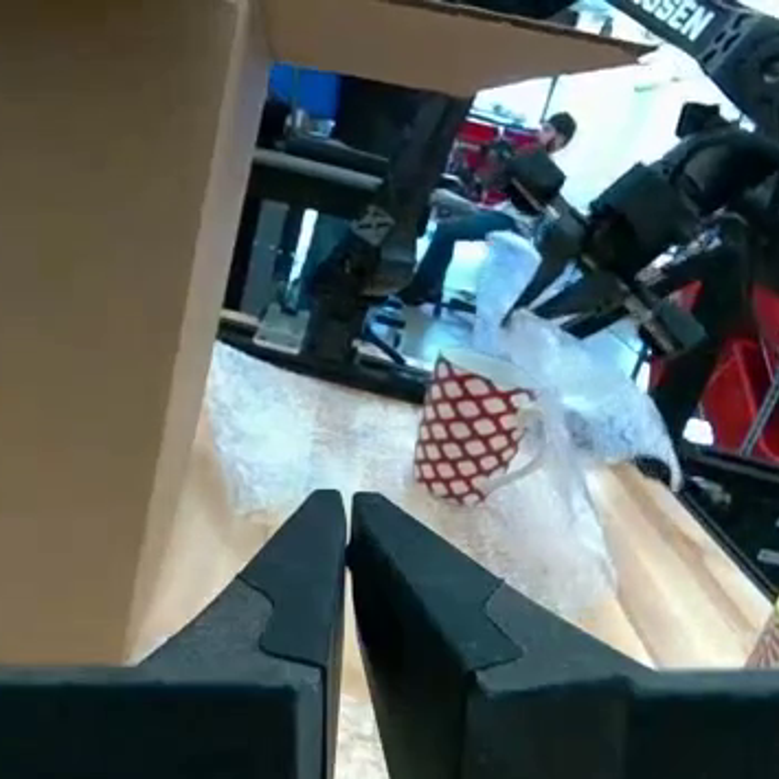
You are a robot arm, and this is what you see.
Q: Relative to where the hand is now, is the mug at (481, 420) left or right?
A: From what I can see, right.
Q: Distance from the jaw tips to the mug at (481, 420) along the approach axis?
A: I'd say 36.5 centimetres.
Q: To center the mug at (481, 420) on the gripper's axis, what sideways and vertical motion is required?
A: The gripper should go 12.2 centimetres to the right and 12.5 centimetres down.
